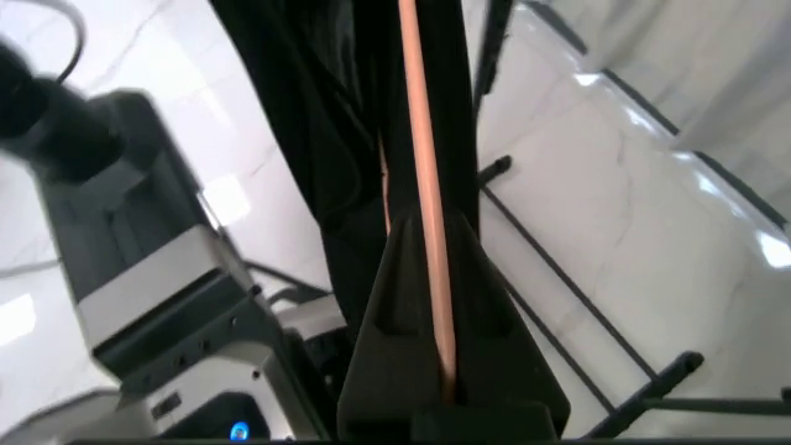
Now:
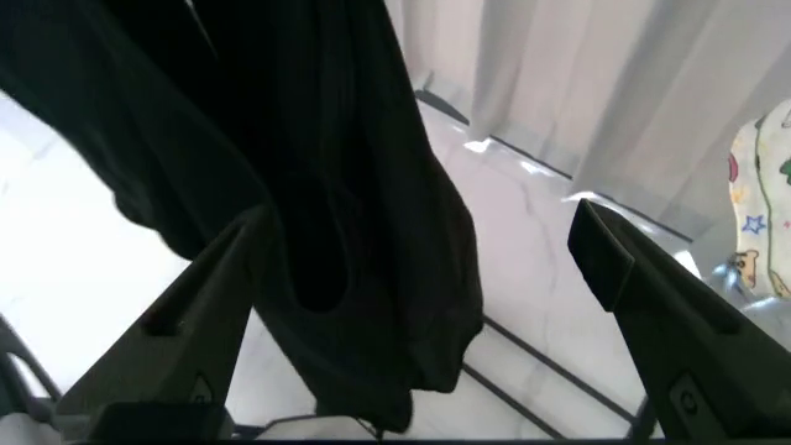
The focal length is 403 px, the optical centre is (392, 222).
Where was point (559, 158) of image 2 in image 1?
[675, 107]
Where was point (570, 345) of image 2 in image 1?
[617, 297]
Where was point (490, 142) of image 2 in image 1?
[599, 77]
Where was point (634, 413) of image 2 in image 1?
[658, 372]
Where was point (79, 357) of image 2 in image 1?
hidden
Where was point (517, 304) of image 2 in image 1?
[577, 246]
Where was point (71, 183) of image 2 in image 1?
[189, 35]
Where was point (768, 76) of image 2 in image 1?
out of view
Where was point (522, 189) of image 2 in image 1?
[619, 136]
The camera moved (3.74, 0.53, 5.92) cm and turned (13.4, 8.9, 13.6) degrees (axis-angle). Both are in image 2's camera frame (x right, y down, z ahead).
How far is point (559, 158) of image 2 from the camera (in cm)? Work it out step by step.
Match in image 1: (675, 107)
Lens distortion: small
Corrected for the turn = (675, 107) rotated by (-13.4, -8.9, -13.6) degrees = (560, 161)
Parallax in y = 161 − 158 = 3 px, too small to triangulate
Depth ≈ 141.7 cm
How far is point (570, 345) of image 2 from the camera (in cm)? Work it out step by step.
Match in image 1: (617, 297)
Lens distortion: small
Corrected for the turn = (617, 297) rotated by (-13.4, -8.9, -13.6) degrees = (573, 342)
Parallax in x = 573 − 570 = 3 px, too small to triangulate
Depth ≈ 110.3 cm
